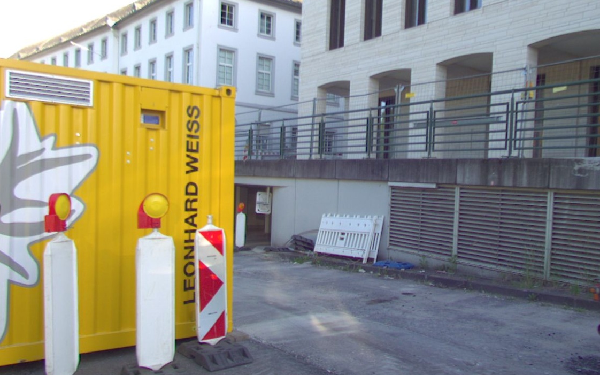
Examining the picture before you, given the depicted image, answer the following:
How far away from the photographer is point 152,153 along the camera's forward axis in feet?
17.5

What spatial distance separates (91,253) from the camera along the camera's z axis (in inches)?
194

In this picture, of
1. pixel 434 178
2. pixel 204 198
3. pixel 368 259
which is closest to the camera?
pixel 204 198

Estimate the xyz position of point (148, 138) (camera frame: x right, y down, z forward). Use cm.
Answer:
(-148, -46, 535)

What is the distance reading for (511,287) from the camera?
8.52m

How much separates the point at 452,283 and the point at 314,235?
18.0 feet

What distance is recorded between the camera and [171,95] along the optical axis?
5.43 metres

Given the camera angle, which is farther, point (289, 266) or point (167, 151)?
point (289, 266)

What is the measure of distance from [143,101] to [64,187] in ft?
3.45

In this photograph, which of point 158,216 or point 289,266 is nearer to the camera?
point 158,216

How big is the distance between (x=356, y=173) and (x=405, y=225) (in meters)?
1.91

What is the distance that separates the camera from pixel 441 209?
35.1ft

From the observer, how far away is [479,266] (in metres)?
9.79

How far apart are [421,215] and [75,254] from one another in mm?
8196

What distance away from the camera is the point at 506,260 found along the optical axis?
30.7ft

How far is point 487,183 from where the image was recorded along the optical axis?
957cm

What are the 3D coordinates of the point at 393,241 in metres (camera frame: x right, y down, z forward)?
(2.13, 1.19, 11.88)

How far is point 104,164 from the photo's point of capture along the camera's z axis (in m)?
5.07

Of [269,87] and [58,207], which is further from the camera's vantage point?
[269,87]

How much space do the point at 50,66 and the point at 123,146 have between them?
0.90 metres

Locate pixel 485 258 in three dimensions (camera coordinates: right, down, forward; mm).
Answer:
(3463, 1283, 9699)

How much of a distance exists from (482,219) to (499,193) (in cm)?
59

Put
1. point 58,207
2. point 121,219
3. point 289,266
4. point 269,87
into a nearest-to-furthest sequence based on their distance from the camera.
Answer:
point 58,207 < point 121,219 < point 289,266 < point 269,87
